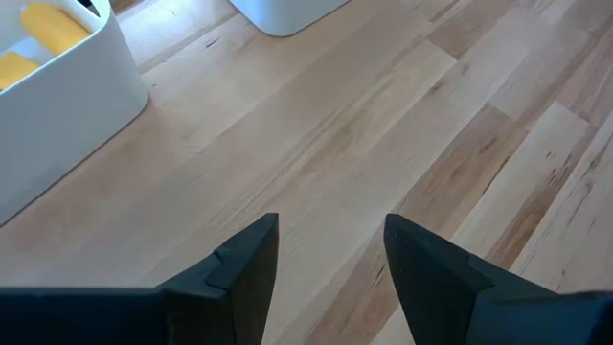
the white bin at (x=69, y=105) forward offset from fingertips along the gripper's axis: 9.3 cm
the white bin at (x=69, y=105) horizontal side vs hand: Left
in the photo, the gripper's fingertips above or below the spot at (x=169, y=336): Above
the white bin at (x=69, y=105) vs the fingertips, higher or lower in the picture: Higher
